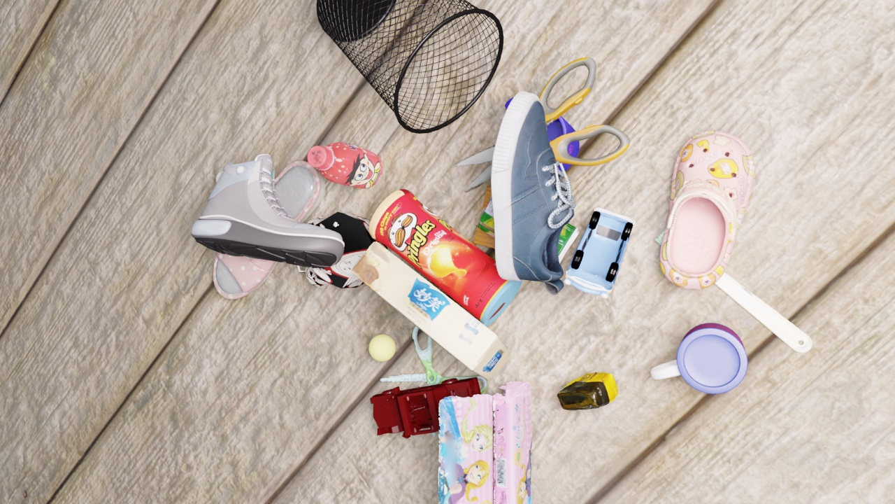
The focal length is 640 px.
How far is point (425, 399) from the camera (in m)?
0.928
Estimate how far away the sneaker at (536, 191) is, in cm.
74.8
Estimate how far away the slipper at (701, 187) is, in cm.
75.7
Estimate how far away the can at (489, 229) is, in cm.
84.5
